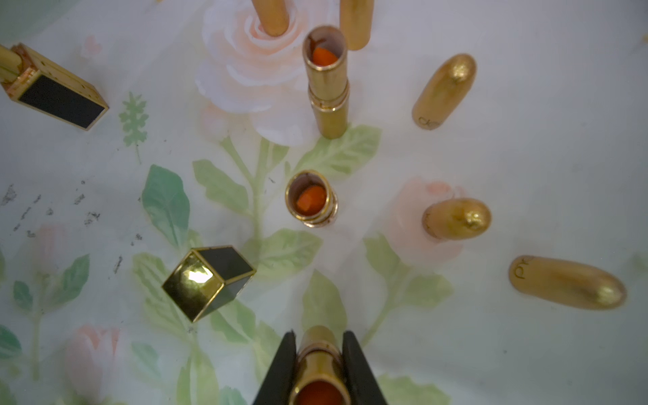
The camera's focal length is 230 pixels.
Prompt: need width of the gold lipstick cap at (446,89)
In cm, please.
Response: Approximately 1.7 cm.

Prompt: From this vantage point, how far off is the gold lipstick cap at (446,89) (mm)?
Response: Around 104 mm.

